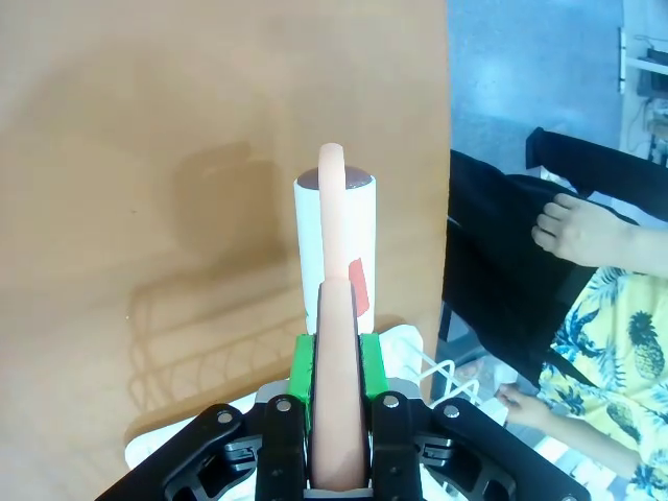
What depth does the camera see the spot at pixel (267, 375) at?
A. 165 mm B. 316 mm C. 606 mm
B
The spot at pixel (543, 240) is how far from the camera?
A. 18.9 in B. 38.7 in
A
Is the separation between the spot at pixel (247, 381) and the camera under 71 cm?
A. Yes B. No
A
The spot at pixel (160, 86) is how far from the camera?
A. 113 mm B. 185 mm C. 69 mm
B
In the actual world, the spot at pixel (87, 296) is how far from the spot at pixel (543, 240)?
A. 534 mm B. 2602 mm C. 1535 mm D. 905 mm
A
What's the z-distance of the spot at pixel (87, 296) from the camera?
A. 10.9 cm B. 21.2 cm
B
